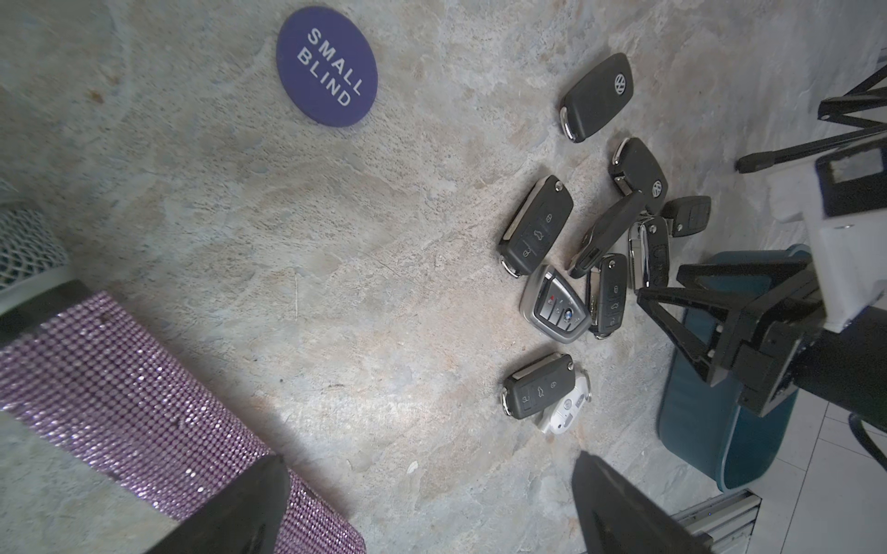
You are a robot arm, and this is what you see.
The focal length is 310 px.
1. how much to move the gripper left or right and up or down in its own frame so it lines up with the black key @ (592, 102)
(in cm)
right by 10.9; up by 9.9
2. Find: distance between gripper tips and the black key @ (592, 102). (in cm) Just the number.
23.3
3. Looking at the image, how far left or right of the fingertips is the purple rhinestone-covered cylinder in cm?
left by 11.2
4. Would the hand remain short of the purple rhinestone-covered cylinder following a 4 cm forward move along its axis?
no
